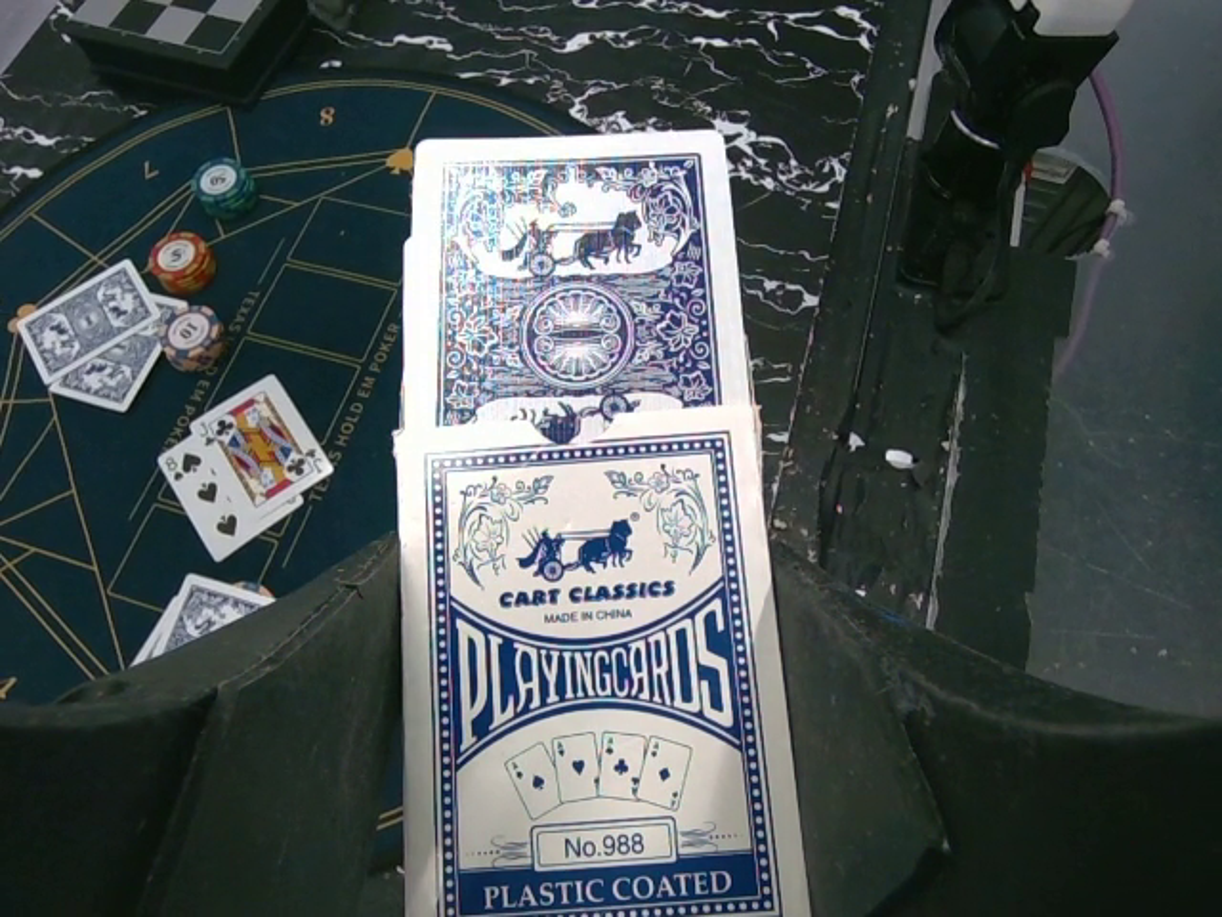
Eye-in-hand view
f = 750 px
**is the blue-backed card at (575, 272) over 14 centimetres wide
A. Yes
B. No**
B.

